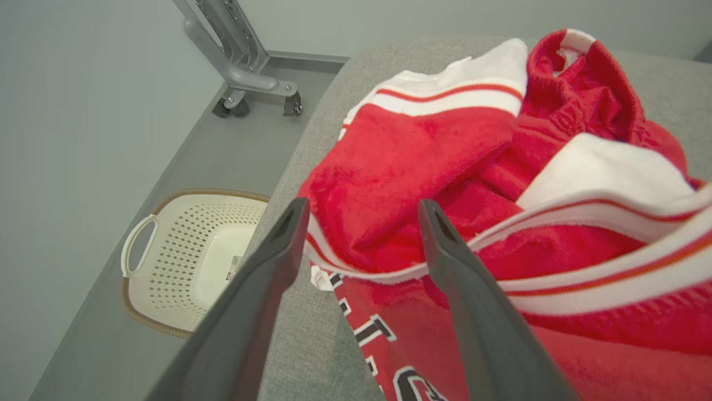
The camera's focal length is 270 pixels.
Query: Find the depth of the spot at (x=463, y=332). Use mm. Roughly is fine.
Result: 68 millimeters
Query: quick q: the spot at (x=201, y=58) under 300 millimeters from the cam?
Result: no
Query: I want to know how far the spot at (x=82, y=378) is from the camera. Use mm. Roughly is fine.
Result: 537 millimeters
